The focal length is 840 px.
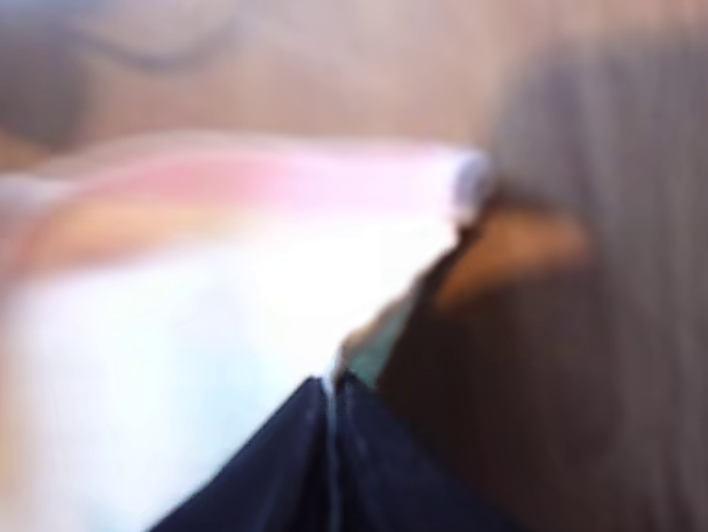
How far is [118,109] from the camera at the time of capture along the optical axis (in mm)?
212

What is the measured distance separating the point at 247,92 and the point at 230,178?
2.0 centimetres

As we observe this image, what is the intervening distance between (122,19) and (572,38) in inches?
4.96

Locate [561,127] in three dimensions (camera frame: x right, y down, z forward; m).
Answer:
(0.033, -0.022, 0.135)

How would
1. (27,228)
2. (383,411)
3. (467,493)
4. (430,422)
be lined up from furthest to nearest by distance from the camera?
(27,228)
(430,422)
(383,411)
(467,493)

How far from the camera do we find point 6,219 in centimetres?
23.8

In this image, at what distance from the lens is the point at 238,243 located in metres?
0.175

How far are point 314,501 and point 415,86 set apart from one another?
0.077 metres

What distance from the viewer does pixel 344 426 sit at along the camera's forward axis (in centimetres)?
11.5

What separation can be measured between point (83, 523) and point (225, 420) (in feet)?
0.188

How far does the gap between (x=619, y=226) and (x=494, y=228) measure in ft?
0.068

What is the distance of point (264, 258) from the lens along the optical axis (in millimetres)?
170

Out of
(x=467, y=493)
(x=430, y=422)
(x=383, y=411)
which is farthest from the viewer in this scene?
(x=430, y=422)

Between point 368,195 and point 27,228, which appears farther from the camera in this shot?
point 27,228

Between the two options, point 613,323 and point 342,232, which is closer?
point 613,323

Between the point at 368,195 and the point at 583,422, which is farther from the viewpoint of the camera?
the point at 368,195

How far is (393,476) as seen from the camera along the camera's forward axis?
0.325 feet

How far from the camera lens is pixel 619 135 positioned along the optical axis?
12.9cm

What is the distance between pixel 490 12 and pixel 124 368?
115mm

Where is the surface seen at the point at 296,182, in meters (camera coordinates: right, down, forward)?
(-0.012, -0.017, 0.167)

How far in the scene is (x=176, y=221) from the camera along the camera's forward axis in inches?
7.41

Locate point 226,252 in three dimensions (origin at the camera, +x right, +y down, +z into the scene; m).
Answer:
(-0.027, -0.003, 0.177)

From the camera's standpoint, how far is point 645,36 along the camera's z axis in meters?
0.127
